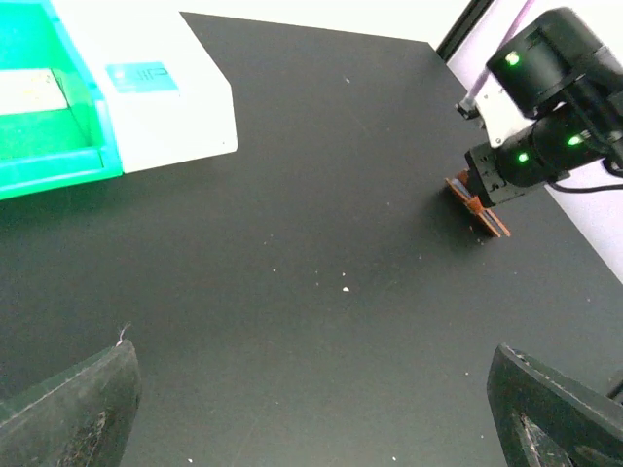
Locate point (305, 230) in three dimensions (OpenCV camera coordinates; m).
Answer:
(-0.008, -0.007, 0.430)

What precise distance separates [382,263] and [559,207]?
0.43 metres

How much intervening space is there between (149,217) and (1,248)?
0.12 m

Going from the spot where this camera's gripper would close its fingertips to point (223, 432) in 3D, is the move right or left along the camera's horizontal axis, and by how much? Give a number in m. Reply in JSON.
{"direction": "left", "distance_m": 0.070}

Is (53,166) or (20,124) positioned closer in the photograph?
(53,166)

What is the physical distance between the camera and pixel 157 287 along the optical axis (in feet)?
1.10

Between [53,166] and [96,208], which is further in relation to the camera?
[96,208]

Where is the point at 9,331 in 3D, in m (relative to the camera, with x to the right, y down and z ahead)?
(-0.222, 0.070, 0.277)

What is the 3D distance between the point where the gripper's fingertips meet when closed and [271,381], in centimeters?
25.3

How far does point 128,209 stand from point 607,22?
78.7cm

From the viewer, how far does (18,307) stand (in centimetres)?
28.6

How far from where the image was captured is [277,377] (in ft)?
1.09

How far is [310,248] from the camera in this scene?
16.49 inches

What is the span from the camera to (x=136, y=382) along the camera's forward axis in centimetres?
9.5

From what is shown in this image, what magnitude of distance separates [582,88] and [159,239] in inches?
14.98

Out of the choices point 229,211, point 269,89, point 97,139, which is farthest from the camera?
point 269,89

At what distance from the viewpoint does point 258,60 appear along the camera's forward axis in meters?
0.56

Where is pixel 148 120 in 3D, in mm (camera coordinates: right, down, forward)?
(-160, -113, 370)

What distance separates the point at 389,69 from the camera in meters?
0.70

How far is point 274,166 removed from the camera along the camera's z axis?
1.518 ft

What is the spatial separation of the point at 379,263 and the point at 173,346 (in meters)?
0.24

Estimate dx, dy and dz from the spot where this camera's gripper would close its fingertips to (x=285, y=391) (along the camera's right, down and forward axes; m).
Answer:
(-0.024, 0.101, 0.233)

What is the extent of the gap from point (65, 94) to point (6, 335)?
0.24 m

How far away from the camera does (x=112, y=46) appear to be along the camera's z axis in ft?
1.39

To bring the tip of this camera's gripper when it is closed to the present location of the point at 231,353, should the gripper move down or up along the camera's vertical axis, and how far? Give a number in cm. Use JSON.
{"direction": "down", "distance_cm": 6.8}

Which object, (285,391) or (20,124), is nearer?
(285,391)

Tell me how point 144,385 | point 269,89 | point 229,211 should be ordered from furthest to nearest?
point 269,89 → point 229,211 → point 144,385
